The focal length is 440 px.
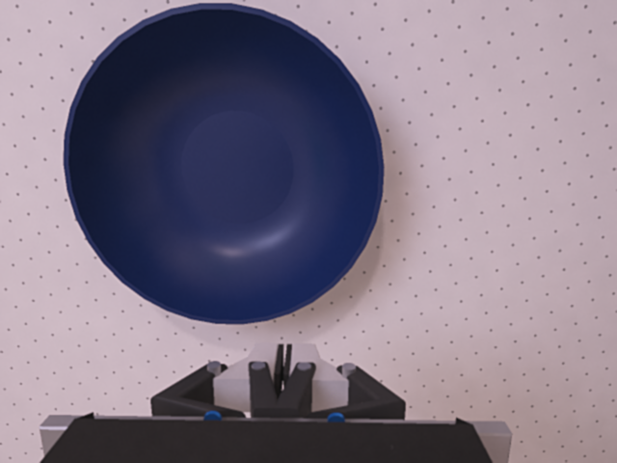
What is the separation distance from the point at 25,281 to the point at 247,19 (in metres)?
0.24

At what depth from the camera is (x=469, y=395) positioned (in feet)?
1.10

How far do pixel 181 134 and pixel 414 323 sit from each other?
0.688 feet

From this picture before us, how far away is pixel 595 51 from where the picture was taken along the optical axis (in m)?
0.27

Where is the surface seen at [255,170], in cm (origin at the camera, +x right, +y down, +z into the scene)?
(-3.5, -4.1, 28.8)

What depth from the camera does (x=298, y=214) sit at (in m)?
0.29

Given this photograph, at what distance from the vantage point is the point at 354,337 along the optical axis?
0.32m

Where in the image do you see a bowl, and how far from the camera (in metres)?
(223, 163), 0.288 metres

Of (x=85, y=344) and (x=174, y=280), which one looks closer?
(x=174, y=280)

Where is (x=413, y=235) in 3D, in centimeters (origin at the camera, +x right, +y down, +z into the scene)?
(7.3, 0.3, 30.2)

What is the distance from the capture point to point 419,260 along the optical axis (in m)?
0.31

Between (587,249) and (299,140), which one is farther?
(587,249)

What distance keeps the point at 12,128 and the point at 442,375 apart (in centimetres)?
34.9

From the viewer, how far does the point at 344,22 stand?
0.27 m

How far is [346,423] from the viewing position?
0.11 m

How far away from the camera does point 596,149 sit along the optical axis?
284 mm

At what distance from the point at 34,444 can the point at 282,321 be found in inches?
9.20

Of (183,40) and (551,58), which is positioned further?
(551,58)
